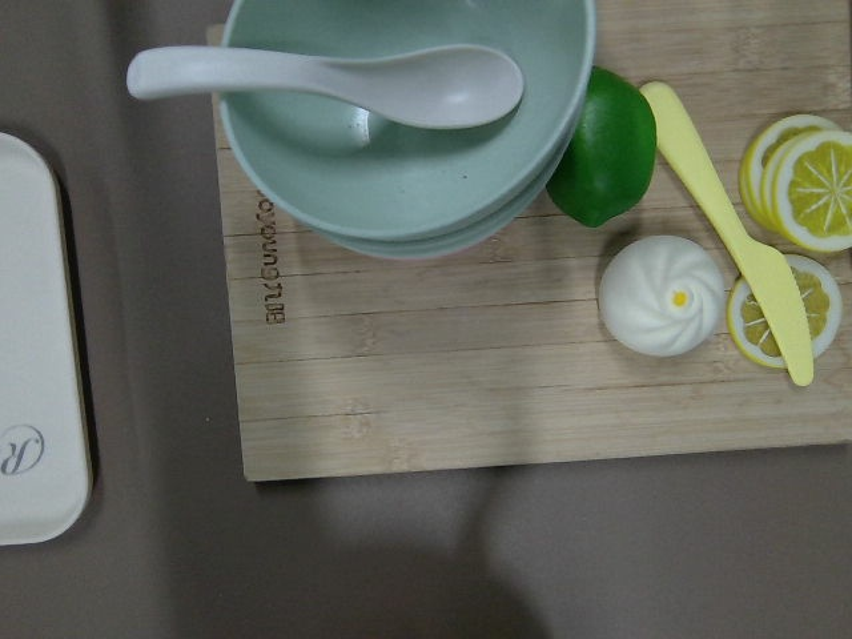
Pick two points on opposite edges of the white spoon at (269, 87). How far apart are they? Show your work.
Real size ≈ 14.7 cm
Opposite edges: (128, 87), (523, 87)
Size in pixels = 523 − 128 = 395 px
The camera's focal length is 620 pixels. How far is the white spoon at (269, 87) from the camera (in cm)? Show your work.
Depth = focal length × real size ÷ size in pixels = 620 × 14.7 ÷ 395 = 23.1 cm
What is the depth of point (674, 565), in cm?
34.7
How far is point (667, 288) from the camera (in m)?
0.29
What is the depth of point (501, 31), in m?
0.25
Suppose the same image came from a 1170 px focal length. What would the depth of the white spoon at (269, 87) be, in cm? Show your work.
Depth = focal length × real size ÷ size in pixels = 1170 × 14.7 ÷ 395 = 43.5 cm
